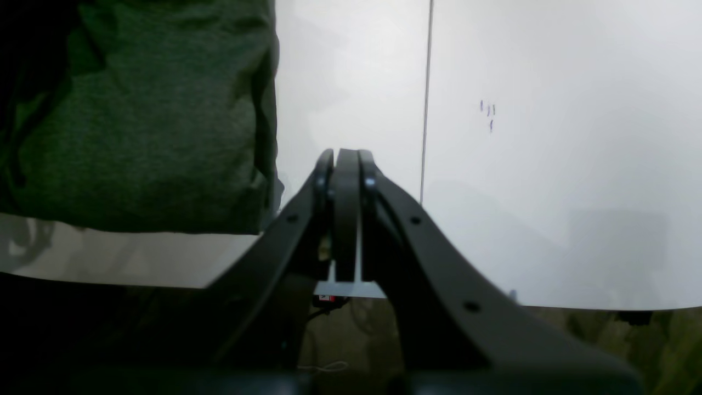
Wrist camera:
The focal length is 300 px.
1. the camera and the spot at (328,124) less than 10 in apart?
yes
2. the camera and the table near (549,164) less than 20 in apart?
yes
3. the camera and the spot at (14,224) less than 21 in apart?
yes
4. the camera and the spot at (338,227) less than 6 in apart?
yes
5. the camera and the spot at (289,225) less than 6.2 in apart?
yes
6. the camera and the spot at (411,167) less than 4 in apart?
no
